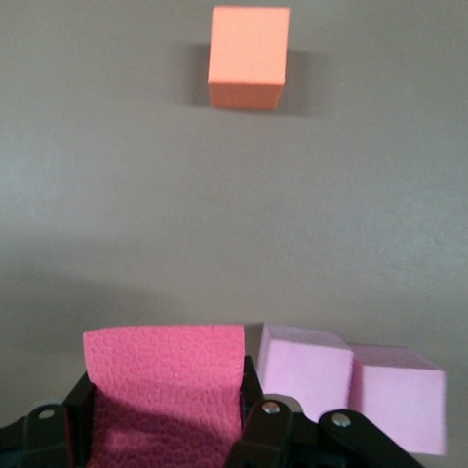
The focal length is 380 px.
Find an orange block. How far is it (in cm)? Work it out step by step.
Location: (250, 34)
Edge pixels: (209, 54), (285, 60)
Apparent span = sqrt((285 - 209)^2 + (60 - 54)^2) = 76 px
Actual span: about 5.9 cm
Depth = focal length * actual span / apparent span = 380 * 5.9 / 76 = 29.5 cm
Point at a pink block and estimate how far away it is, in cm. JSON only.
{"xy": [397, 387], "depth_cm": 27.9}
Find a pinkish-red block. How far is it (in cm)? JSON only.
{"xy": [168, 380], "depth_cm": 12.8}
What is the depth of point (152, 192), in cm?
36.1
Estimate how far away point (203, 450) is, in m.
0.120
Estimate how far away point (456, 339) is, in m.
0.334
